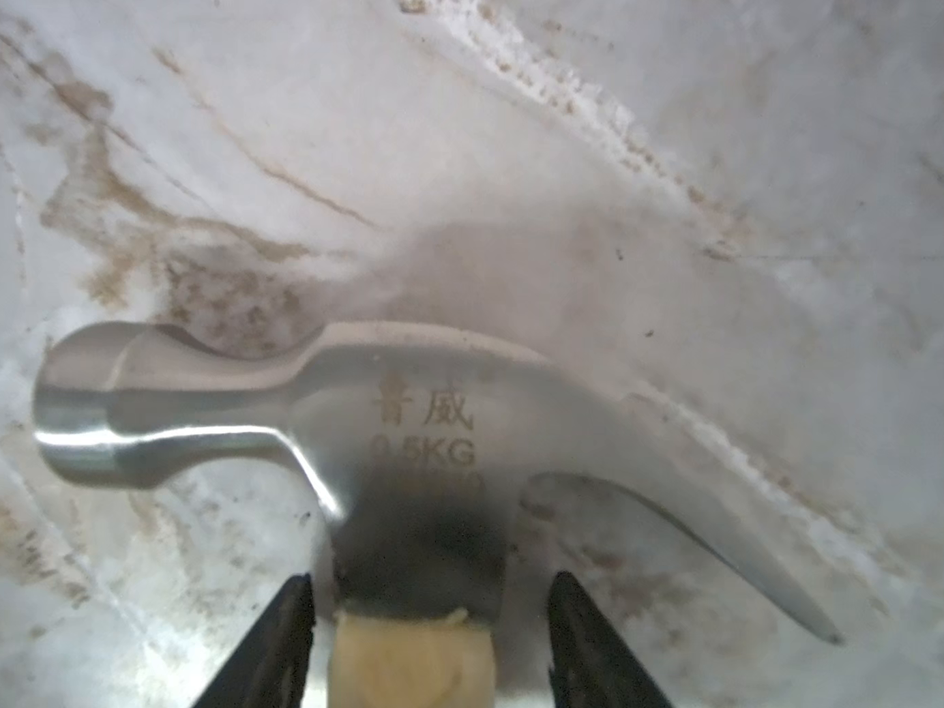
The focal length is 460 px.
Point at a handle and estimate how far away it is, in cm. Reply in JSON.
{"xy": [410, 676], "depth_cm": 7.9}
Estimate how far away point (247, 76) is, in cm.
10.0
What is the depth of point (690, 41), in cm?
9.5
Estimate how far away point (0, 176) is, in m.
0.103
